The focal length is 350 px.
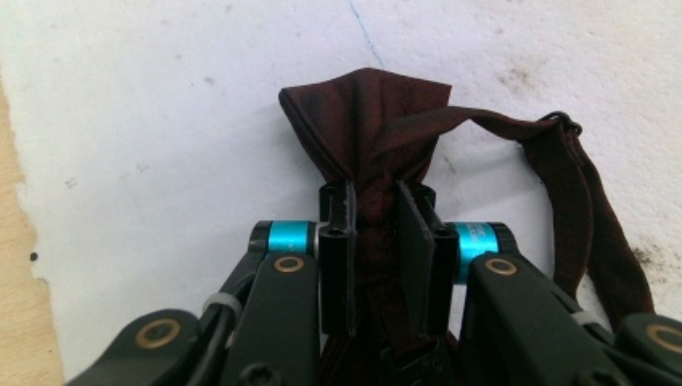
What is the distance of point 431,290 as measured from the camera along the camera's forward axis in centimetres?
7.7

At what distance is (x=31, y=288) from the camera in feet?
0.382

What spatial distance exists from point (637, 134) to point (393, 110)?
88 millimetres

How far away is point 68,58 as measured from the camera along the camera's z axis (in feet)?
0.438

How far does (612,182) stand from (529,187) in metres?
0.027

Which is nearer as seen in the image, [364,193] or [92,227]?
[364,193]

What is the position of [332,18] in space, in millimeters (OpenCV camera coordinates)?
(-3, -66, 132)

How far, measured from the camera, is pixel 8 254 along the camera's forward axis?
0.391ft

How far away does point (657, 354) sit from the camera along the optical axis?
52 mm

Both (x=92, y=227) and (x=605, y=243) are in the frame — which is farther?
(x=92, y=227)

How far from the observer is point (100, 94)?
0.130m

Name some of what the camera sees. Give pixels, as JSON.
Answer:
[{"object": "dark maroon bow tie", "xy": [378, 134]}]

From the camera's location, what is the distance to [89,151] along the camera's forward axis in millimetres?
125

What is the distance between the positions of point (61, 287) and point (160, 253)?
0.035 metres

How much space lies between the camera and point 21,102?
13.1 centimetres

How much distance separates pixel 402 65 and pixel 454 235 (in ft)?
0.248

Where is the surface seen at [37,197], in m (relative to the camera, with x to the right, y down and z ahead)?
(-0.108, 0.001, 0.123)
